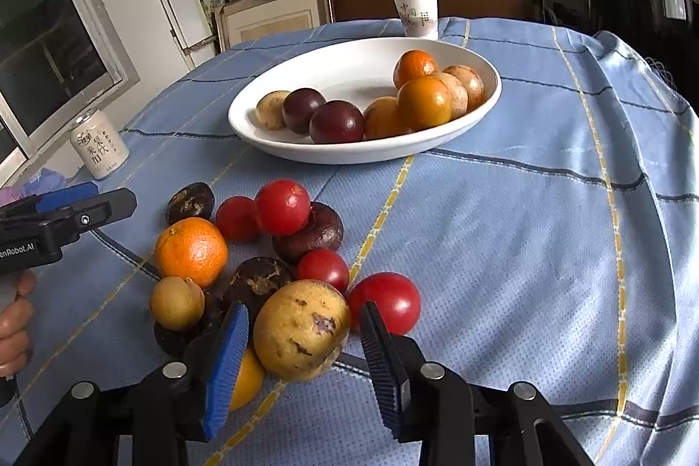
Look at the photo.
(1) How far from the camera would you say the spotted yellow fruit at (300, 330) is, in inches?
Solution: It's roughly 4.5 inches from the lens.
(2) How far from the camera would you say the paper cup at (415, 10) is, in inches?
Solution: It's roughly 14.7 inches from the lens.
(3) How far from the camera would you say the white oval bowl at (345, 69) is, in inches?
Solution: It's roughly 14.0 inches from the lens.
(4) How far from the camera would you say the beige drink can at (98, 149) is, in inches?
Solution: It's roughly 14.0 inches from the lens.
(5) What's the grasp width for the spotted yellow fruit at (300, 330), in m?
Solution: Roughly 0.036 meters.
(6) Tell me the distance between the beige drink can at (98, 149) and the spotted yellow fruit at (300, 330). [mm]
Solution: Roughly 392 millimeters in a straight line.
